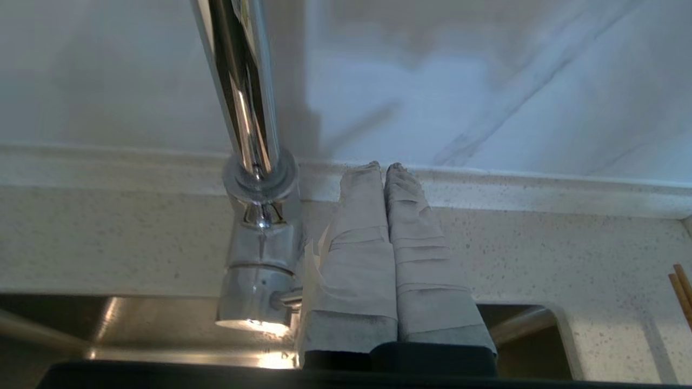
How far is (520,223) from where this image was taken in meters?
0.347

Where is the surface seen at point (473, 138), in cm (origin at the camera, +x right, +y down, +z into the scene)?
(10.2, -4.8, 28.2)

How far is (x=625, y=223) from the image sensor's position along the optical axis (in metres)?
0.361

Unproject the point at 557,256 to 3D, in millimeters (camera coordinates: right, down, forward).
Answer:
(202, 58, 334)

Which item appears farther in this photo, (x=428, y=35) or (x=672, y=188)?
(x=672, y=188)

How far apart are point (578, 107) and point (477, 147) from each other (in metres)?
0.076

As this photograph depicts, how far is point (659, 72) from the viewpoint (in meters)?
0.229

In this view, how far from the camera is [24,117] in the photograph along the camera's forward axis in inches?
10.02

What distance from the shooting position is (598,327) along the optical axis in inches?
11.95

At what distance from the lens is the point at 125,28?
198 millimetres

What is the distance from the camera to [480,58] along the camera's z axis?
0.717ft

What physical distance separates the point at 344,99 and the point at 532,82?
0.129m

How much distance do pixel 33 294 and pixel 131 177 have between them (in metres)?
0.113

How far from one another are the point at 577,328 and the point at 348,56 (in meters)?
0.297

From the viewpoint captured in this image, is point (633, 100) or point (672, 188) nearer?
point (633, 100)

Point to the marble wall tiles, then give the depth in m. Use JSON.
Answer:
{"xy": [486, 81], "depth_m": 0.234}

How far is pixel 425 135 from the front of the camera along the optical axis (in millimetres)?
279
